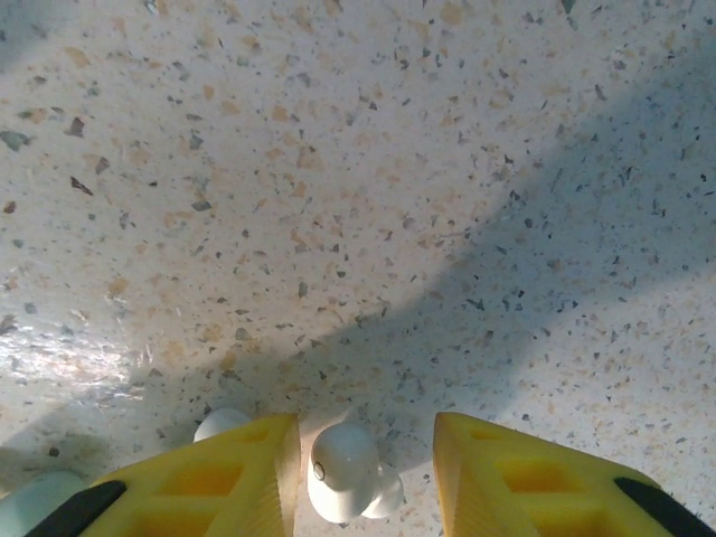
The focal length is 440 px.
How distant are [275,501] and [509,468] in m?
0.038

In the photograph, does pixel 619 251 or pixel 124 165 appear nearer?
pixel 124 165

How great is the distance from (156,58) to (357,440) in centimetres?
8.2

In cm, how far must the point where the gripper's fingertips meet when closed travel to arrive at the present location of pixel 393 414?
1.5

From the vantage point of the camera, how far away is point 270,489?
0.068 m

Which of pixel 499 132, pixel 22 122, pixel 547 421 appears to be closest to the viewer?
pixel 22 122

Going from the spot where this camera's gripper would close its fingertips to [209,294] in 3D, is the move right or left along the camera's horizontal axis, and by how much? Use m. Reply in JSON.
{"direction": "left", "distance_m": 0.032}

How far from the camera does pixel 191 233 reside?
3.34 inches

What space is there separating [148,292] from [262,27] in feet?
0.179

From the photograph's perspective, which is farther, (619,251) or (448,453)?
(619,251)

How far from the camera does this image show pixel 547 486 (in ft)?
0.232

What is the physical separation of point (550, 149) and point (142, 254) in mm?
91

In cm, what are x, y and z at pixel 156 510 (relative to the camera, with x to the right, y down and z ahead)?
(-2.7, 3.1, 5.7)

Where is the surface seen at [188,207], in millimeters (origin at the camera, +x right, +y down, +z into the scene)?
(-33, -13, 84)

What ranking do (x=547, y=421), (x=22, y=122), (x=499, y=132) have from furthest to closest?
(x=547, y=421)
(x=499, y=132)
(x=22, y=122)

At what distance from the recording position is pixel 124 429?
0.298 ft

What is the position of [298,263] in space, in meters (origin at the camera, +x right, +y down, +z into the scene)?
(-0.013, -0.002, 0.092)

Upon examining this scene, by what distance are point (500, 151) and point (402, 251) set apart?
3.1 cm

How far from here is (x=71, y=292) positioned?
82 mm

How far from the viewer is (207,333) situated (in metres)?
0.090

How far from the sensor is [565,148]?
10.1cm

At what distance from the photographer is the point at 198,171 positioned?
0.083m

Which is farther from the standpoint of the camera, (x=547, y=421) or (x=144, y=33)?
(x=547, y=421)

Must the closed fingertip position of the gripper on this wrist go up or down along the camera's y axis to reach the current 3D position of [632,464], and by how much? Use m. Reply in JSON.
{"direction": "down", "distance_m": 0.024}

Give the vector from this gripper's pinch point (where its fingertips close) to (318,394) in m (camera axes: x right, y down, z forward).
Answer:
(-0.011, -0.007, 0.007)

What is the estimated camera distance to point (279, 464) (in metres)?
0.074

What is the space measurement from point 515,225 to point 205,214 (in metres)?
0.069
